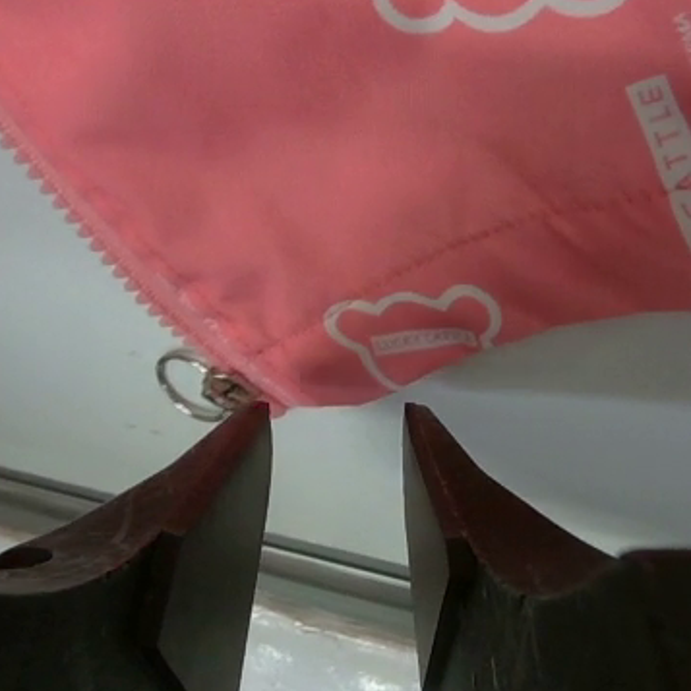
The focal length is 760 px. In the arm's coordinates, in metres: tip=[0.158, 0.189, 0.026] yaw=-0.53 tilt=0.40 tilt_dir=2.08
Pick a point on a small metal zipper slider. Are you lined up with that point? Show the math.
Small metal zipper slider: at (223, 393)
Going straight down, the gripper lands at: (350, 392)
Offset right in the picture ≈ -0.034 m
Offset up in the picture ≈ -0.015 m
Picture right, in the arm's axes = (cos(yaw), sin(yaw)) = (cos(-0.53), sin(-0.53)) = (0.863, -0.506)
Picture up, in the arm's axes = (-sin(yaw), cos(yaw)) = (0.506, 0.863)
Move = offset right × picture right + offset up × picture up = -0.034 × (0.863, -0.506) + (-0.015) × (0.506, 0.863) = (-0.037, 0.004) m
Target = tip + move = (0.158, 0.189) + (-0.037, 0.004) = (0.121, 0.193) m
Distance to move = √((-0.037)² + 0.004²) = 0.037 m
Lined up (within 0.02 m)? 0.037 ≥ 0.02, so no
